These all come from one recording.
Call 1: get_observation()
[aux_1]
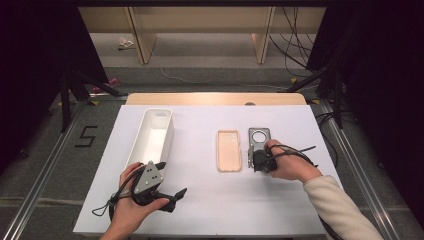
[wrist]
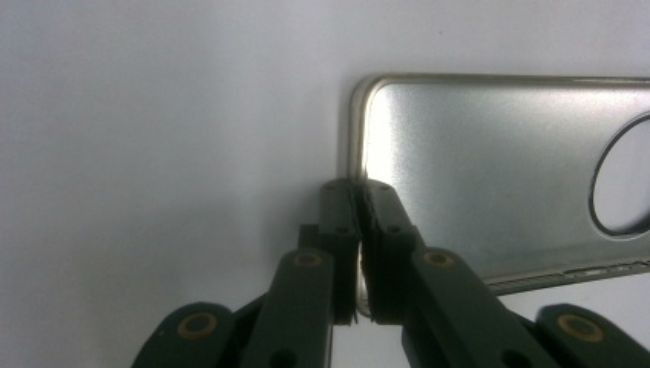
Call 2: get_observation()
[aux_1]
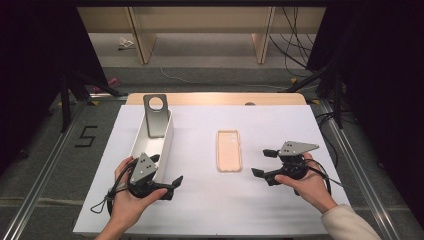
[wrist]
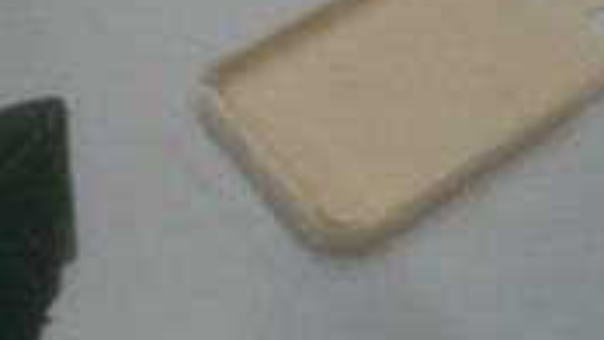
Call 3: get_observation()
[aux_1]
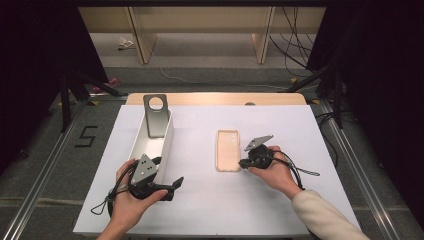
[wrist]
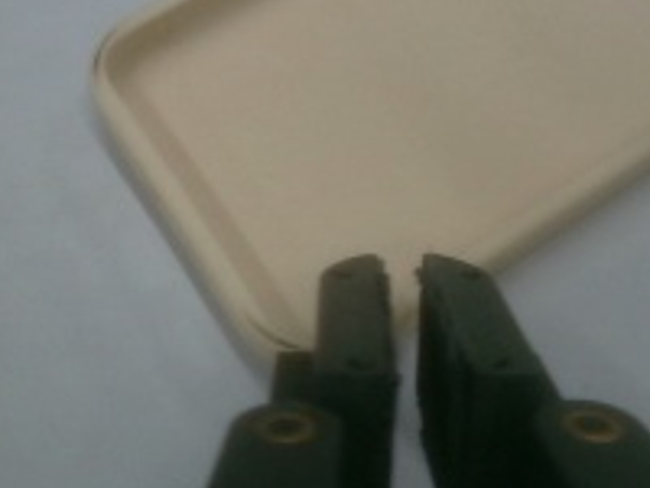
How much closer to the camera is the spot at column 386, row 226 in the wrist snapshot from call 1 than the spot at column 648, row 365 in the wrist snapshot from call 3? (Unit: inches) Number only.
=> 1.9
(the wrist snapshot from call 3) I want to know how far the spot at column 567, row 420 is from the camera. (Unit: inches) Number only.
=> 2.7
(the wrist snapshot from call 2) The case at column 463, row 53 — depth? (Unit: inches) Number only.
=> 9.6
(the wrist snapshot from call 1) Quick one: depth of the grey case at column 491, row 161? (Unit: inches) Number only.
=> 4.7
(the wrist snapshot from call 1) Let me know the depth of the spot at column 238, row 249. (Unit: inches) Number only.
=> 4.2
